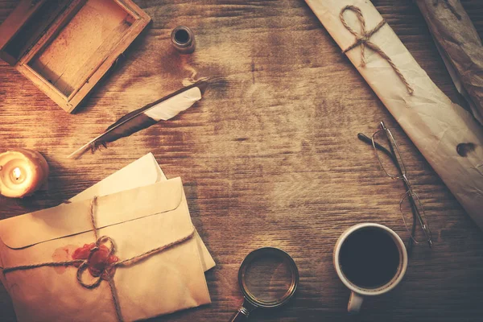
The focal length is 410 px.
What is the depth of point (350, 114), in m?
0.475
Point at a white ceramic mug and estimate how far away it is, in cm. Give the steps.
Location: (363, 291)
Edge pixels: (351, 312), (385, 227)
Apparent span = sqrt((385 - 351)^2 + (312 - 227)^2) = 92 px
Actual span ≈ 9.3 cm
Distance = focal length * actual span / apparent span = 410 * 9.3 / 92 = 41.4 cm
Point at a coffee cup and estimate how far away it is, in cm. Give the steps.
Location: (369, 262)
Edge pixels: (354, 312), (380, 224)
Apparent span = sqrt((380 - 354)^2 + (312 - 224)^2) = 92 px
Actual span ≈ 9.5 cm
Distance = focal length * actual span / apparent span = 410 * 9.5 / 92 = 42.3 cm
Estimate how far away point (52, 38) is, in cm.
47.6
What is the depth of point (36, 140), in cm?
48.2
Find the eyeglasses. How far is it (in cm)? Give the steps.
Location: (399, 173)
Edge pixels: (380, 123), (430, 245)
Apparent span = sqrt((430 - 380)^2 + (245 - 123)^2) = 132 px
Actual span ≈ 15.1 cm
Distance = focal length * actual span / apparent span = 410 * 15.1 / 132 = 46.9 cm
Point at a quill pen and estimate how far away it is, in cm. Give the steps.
Location: (146, 115)
Edge pixels: (68, 157), (206, 86)
Apparent span = sqrt((206 - 68)^2 + (157 - 86)^2) = 155 px
Actual span ≈ 17.9 cm
Distance = focal length * actual span / apparent span = 410 * 17.9 / 155 = 47.3 cm
